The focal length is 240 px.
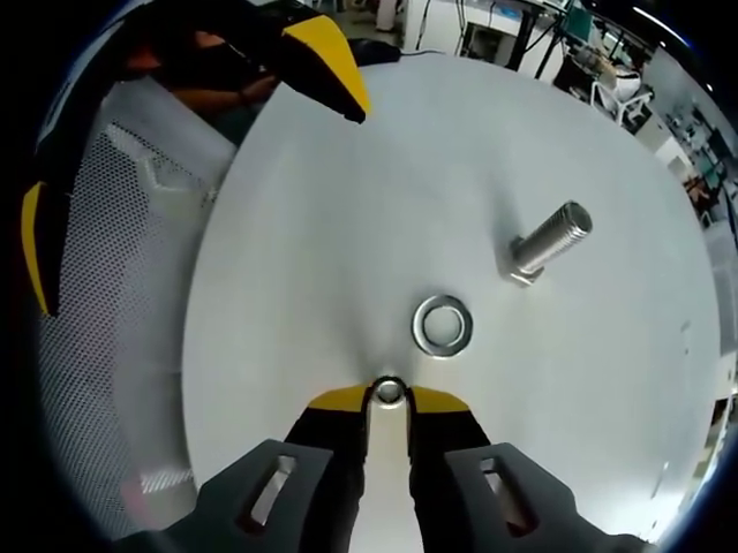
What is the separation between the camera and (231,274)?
141mm

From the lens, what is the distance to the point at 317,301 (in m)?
0.136

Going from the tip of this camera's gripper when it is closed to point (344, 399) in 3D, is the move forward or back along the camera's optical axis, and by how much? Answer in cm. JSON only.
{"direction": "back", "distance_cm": 4.0}

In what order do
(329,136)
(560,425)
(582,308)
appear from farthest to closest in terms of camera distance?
(329,136), (582,308), (560,425)

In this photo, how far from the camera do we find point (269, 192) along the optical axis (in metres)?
0.160

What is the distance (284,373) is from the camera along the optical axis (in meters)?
0.123

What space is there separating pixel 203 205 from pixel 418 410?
21.5 cm

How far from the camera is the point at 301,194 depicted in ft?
0.520

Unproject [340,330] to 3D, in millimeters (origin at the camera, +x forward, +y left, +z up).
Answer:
(131, 21, -27)

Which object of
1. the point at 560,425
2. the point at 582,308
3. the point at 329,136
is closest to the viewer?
the point at 560,425

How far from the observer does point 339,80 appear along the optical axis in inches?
2.35

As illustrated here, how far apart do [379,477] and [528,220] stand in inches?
7.75

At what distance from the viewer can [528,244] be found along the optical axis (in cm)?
11.5

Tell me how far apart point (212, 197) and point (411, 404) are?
0.211 meters

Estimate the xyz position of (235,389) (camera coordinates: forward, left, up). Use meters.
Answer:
(0.119, 0.087, -0.066)

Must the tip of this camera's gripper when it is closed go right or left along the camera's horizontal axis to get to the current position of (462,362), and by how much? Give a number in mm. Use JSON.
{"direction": "right", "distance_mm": 43}

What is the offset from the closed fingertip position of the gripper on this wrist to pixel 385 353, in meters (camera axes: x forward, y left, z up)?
(0.002, 0.000, 0.023)

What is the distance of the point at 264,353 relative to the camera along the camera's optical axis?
127mm

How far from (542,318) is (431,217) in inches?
3.91

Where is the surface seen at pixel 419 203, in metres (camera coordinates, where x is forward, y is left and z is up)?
(0.155, -0.027, 0.052)

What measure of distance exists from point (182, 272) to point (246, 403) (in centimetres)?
11.3

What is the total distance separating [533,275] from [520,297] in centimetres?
1.7

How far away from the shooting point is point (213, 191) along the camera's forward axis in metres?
0.167

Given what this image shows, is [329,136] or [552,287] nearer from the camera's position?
[552,287]

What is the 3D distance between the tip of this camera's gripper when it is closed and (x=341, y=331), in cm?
4.2

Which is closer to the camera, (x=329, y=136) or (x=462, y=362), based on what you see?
(x=462, y=362)
